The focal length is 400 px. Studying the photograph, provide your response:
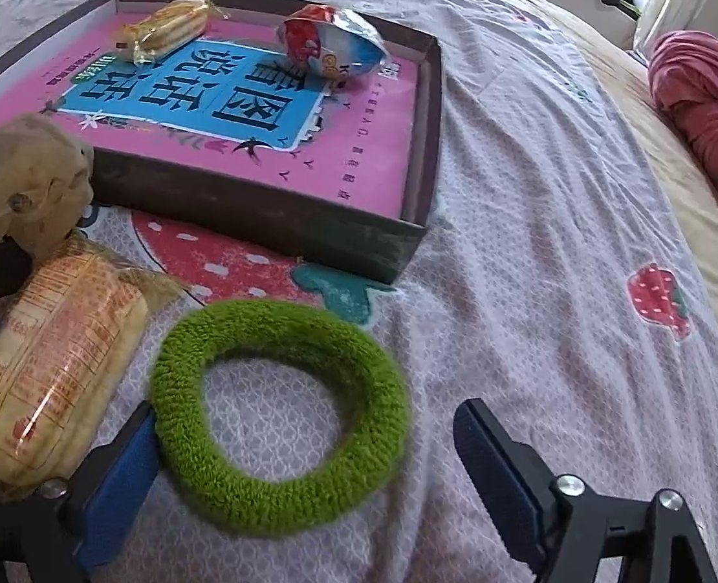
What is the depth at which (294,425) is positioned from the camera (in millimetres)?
119

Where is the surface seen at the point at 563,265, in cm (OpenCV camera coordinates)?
(11.1, -1.4, 19.5)

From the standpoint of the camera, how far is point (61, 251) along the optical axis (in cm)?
10.6

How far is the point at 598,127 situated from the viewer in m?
0.335

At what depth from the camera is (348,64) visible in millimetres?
218

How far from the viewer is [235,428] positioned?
11.3 cm

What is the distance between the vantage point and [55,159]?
0.307 feet

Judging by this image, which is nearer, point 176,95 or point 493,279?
point 493,279

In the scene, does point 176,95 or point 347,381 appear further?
point 176,95

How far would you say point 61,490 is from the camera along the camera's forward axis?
0.058m

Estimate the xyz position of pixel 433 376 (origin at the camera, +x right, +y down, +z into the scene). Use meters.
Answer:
(0.027, 0.031, 0.142)

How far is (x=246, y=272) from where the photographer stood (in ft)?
0.496

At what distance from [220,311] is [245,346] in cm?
1.5

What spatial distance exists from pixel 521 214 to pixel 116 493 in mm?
223

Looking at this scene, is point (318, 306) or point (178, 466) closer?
point (178, 466)

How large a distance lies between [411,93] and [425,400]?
214 millimetres

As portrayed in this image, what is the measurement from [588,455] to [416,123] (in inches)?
8.01

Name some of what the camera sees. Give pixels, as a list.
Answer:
- green fuzzy hair ring (280,412)
